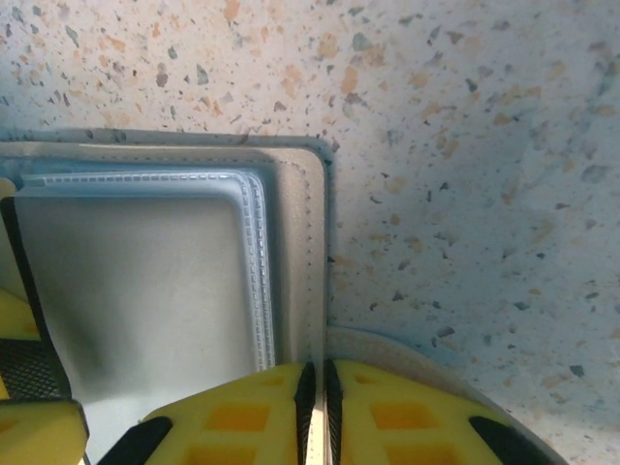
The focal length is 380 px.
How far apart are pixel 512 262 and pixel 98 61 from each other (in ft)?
0.318

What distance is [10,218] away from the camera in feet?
0.299

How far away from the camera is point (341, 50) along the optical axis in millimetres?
68

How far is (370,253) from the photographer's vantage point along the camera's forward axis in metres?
0.080

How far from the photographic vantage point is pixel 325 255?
0.269ft

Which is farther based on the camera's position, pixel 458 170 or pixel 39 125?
pixel 39 125

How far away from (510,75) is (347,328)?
2.34 inches

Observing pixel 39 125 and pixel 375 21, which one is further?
pixel 39 125

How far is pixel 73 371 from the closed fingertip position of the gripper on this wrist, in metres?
0.067

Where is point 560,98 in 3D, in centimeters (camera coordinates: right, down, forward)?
(4.0, -2.2, 6.1)

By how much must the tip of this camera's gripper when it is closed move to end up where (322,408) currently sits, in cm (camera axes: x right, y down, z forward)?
(0.1, 0.9, 0.3)

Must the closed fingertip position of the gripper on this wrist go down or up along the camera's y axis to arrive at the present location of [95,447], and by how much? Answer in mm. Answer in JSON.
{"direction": "down", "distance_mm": 28}

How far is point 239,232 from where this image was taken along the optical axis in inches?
3.14

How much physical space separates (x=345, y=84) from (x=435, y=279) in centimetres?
4.2

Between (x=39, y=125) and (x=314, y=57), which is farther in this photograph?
(x=39, y=125)

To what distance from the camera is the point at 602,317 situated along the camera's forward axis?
70 millimetres

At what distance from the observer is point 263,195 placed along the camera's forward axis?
0.254 feet

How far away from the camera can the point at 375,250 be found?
0.260ft

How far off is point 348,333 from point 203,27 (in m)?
0.071

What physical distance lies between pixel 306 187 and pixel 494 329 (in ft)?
0.159

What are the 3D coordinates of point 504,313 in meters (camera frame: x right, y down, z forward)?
(0.039, 0.015, 0.076)

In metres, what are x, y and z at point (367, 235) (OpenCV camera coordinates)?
(0.012, 0.000, 0.079)

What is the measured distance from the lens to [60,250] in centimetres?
9.2

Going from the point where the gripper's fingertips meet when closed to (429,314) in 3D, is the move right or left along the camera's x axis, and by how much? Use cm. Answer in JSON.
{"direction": "right", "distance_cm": 2.4}
